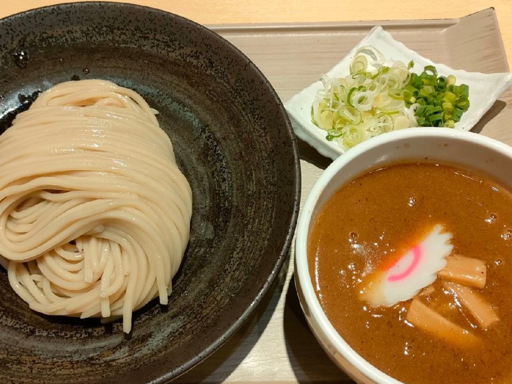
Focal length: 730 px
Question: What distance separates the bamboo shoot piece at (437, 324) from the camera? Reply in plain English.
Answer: From where the picture was taken, the bamboo shoot piece at (437, 324) is about 0.375 m away.

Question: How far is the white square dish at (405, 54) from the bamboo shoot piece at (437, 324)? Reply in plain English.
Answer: The white square dish at (405, 54) and the bamboo shoot piece at (437, 324) are 0.220 m apart.

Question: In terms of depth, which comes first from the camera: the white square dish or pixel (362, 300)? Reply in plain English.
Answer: Looking at the white square dish and pixel (362, 300), the camera sits closer to pixel (362, 300).

